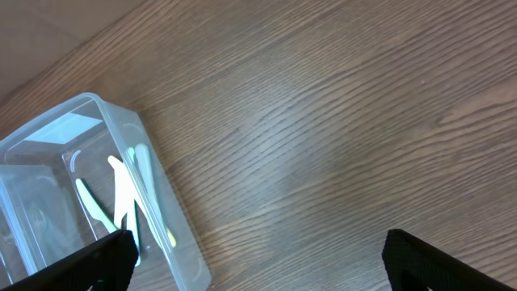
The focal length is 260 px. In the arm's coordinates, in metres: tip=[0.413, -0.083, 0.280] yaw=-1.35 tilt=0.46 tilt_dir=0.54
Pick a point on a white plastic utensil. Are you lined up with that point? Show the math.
White plastic utensil: pixel (95, 212)
Spot straight below the gripper: (287, 169)
Gap right in the image ≈ -0.311 m
Gap up in the image ≈ -0.078 m
Image right, in the arm's axes = (cos(yaw), sin(yaw)) = (cos(-1.35), sin(-1.35)) = (0.219, -0.976)
Image up, in the arm's axes = (-sin(yaw), cos(yaw)) = (0.976, 0.219)
Move = gap right × image right + gap up × image up = -0.311 × (0.219, -0.976) + (-0.078) × (0.976, 0.219) = (-0.144, 0.286) m
New position = tip + move = (0.413, -0.083) + (-0.144, 0.286) = (0.269, 0.203) m
Distance to move = √((-0.144)² + 0.286²) = 0.320 m
Lined up (within 0.02 m)? 0.320 ≥ 0.02, so no
